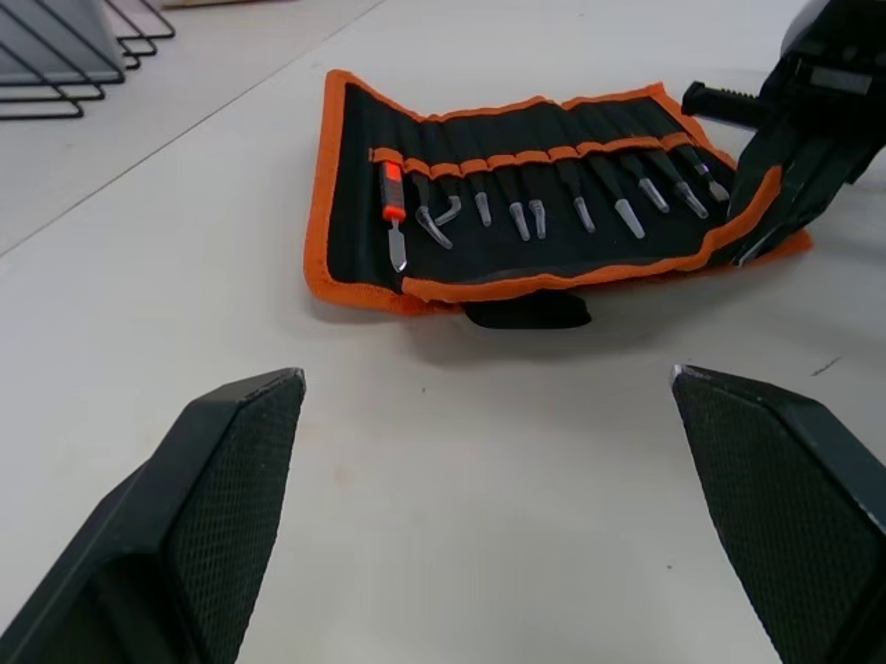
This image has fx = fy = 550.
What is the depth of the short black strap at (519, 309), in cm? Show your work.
Real size ≈ 4.4 cm
Endpoints: (464, 309), (587, 309)
Size in pixels = 587 − 464 = 123 px
Depth = focal length × real size ÷ size in pixels = 550 × 4.4 ÷ 123 = 19.7 cm
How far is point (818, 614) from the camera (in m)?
0.06
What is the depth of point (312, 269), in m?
0.20
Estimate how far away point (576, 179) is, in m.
0.25
